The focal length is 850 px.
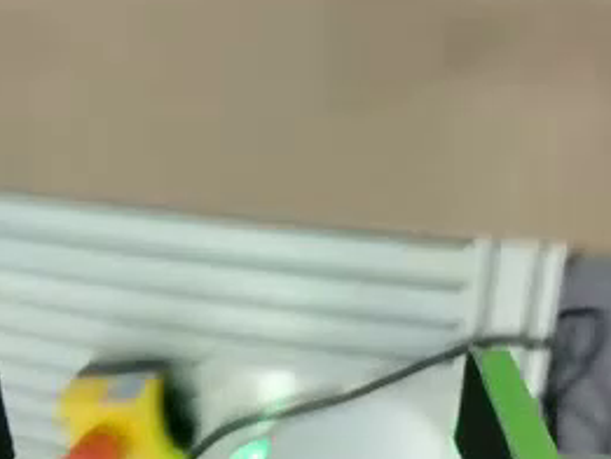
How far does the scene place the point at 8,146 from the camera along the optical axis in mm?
415

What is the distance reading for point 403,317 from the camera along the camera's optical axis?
0.567 m

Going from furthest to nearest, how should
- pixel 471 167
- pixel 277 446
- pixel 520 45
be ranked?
1. pixel 277 446
2. pixel 471 167
3. pixel 520 45

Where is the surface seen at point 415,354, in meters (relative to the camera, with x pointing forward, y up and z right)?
(0.578, -0.086, 0.076)

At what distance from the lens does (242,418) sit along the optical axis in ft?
2.069

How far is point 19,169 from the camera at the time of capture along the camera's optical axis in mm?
419

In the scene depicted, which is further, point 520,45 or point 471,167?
point 471,167

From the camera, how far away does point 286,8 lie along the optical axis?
0.350 metres

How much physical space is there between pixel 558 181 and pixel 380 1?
109 mm

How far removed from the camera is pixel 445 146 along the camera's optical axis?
1.194 ft

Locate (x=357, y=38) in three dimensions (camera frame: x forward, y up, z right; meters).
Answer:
(0.350, 0.079, 0.022)

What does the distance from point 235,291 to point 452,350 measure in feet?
0.507

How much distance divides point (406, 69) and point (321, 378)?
0.308 metres

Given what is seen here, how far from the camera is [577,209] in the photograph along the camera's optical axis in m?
0.363

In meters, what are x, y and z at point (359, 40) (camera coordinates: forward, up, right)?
(0.350, 0.078, 0.023)

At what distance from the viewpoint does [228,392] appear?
0.628m

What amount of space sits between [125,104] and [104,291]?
0.260m

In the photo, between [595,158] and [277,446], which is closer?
[595,158]

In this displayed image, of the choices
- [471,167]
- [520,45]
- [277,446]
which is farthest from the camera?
[277,446]

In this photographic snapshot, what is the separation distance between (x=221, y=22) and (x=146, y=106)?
2.24 inches

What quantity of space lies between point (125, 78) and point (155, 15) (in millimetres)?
36

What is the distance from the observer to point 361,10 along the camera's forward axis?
344mm
